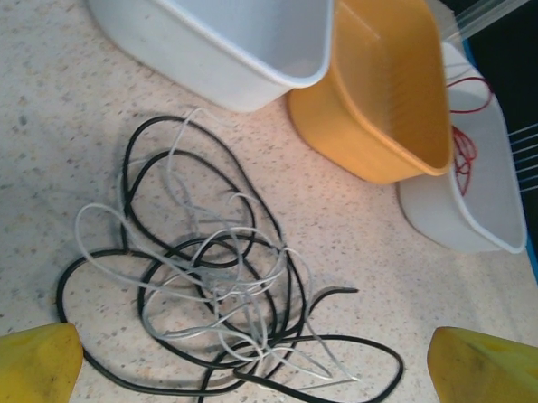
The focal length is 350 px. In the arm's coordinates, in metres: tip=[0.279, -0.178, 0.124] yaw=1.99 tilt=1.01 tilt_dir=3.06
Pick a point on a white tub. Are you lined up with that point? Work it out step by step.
White tub: at (240, 53)
Going straight down, the gripper lands at: (118, 346)
Error right in the picture ≈ 0.024 m
Error up in the picture ≈ 0.152 m
Picture right, in the arm's axes = (cos(yaw), sin(yaw)) = (cos(1.99), sin(1.99)) = (-0.407, 0.913)
Picture up, in the arm's axes = (-sin(yaw), cos(yaw)) = (-0.913, -0.407)
Move = error right * picture right + error up * picture up = 0.024 * (-0.407, 0.913) + 0.152 * (-0.913, -0.407) = (-0.149, -0.040) m
New position = tip + move = (0.279, -0.178) + (-0.149, -0.040) = (0.130, -0.218) m
Length of the move = sqrt((-0.149)^2 + (-0.040)^2) = 0.154 m
Lined up (within 0.02 m)? 0.154 >= 0.02, so no
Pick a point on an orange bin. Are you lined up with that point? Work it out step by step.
Orange bin: at (372, 135)
Going straight down, the gripper lands at: (118, 346)
Error right in the picture ≈ 0.146 m
Error up in the picture ≈ 0.150 m
Picture right, in the arm's axes = (cos(yaw), sin(yaw)) = (cos(1.99), sin(1.99)) = (-0.407, 0.913)
Picture up, in the arm's axes = (-sin(yaw), cos(yaw)) = (-0.913, -0.407)
Move = error right * picture right + error up * picture up = 0.146 * (-0.407, 0.913) + 0.150 * (-0.913, -0.407) = (-0.196, 0.072) m
New position = tip + move = (0.279, -0.178) + (-0.196, 0.072) = (0.083, -0.106) m
Length of the move = sqrt((-0.196)^2 + 0.072^2) = 0.209 m
Lined up (within 0.02 m)? 0.209 >= 0.02, so no
